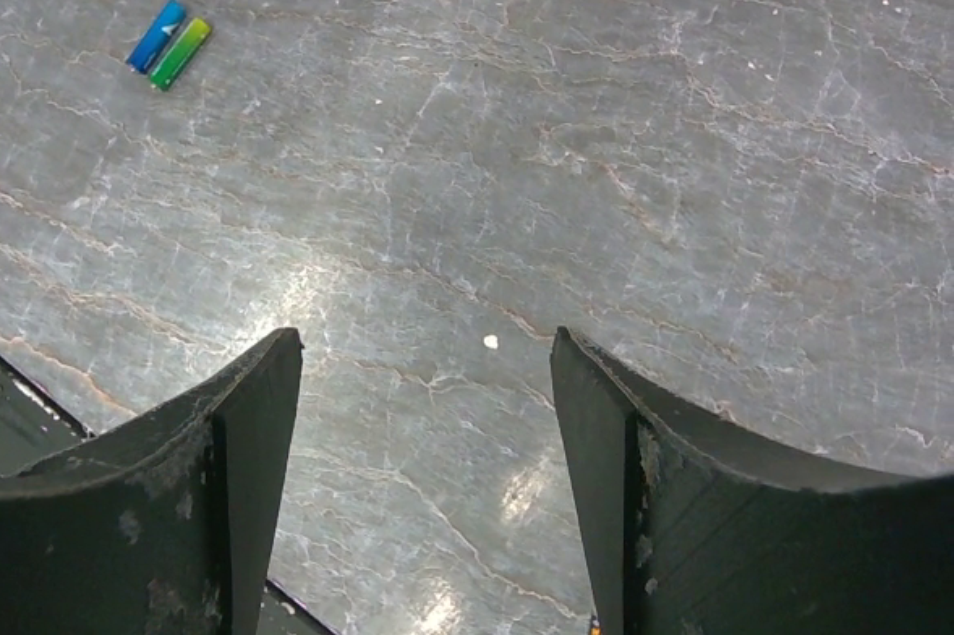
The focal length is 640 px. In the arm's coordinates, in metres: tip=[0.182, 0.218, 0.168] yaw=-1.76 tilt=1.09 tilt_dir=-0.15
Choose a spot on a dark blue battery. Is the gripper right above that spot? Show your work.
Dark blue battery: at (149, 47)
Spot straight below the gripper: (450, 372)
Gap right in the image ≈ -0.158 m
Gap up in the image ≈ 0.171 m
Image right, in the arm's axes = (cos(yaw), sin(yaw)) = (cos(-1.76), sin(-1.76)) = (-0.188, -0.982)
Image up, in the arm's axes = (-sin(yaw), cos(yaw)) = (0.982, -0.188)
Move = gap right · image right + gap up · image up = -0.158 · (-0.188, -0.982) + 0.171 · (0.982, -0.188) = (0.198, 0.123) m
New position = tip + move = (0.182, 0.218) + (0.198, 0.123) = (0.380, 0.341) m
Distance to move = √(0.198² + 0.123²) = 0.233 m
Lined up (within 0.02 m)? 0.233 ≥ 0.02, so no
